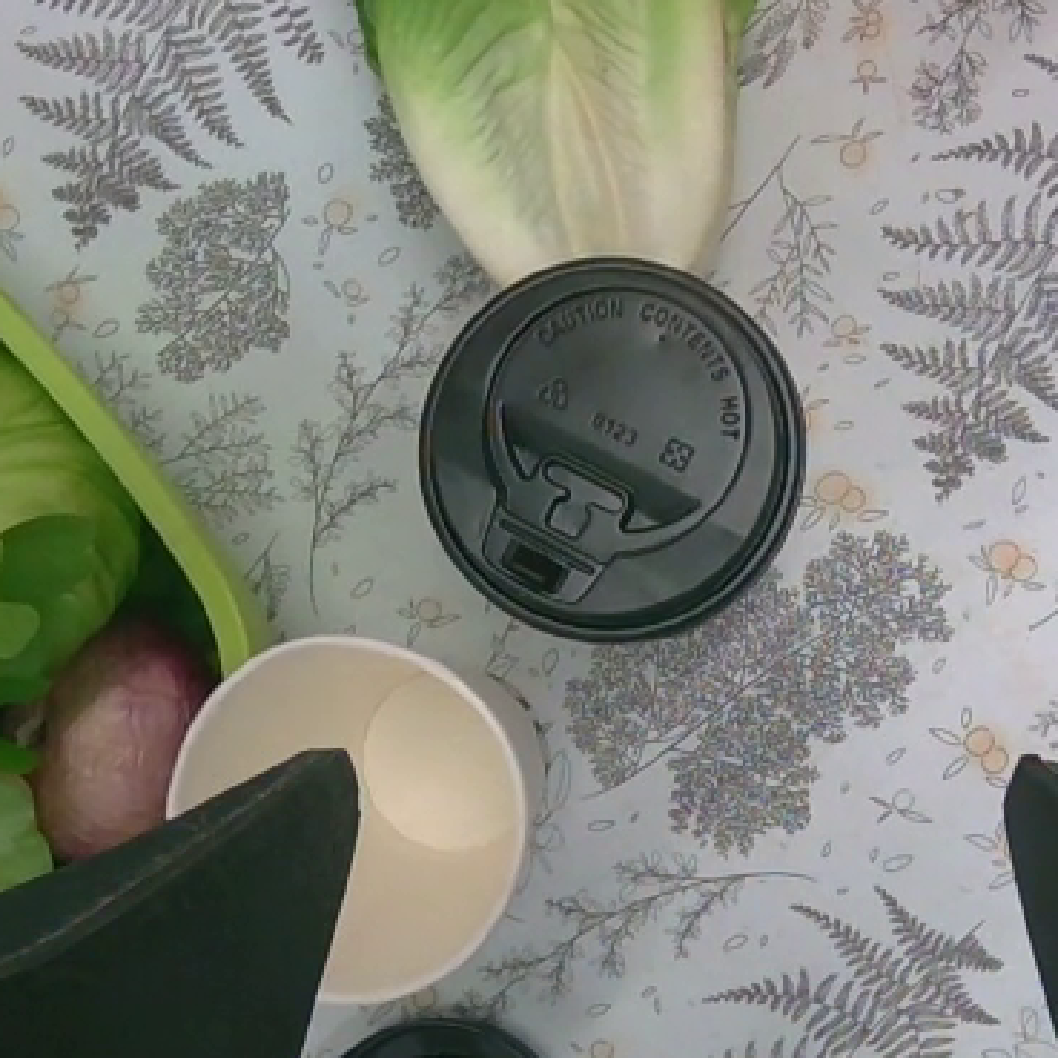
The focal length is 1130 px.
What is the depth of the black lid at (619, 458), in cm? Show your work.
True span ≈ 8.7 cm
Opposite edges: (477, 316), (745, 584)
Span in pixels = sqrt((745 - 477)^2 + (584 - 316)^2) = 379 px
Depth = focal length * true span / span in pixels = 1130 * 8.7 / 379 = 25.9 cm
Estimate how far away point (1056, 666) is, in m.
0.367
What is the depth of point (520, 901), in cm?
37.7
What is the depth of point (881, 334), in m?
0.365
